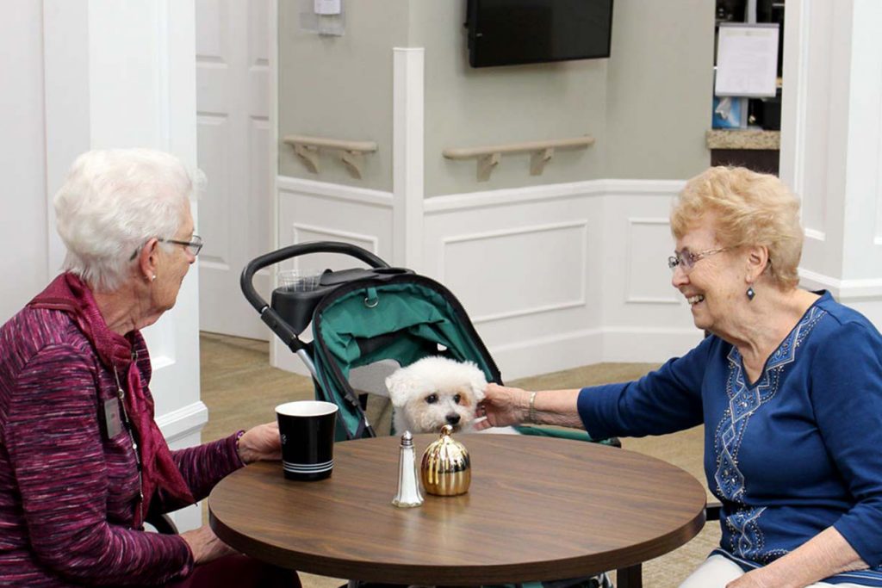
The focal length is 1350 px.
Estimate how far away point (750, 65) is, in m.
5.633
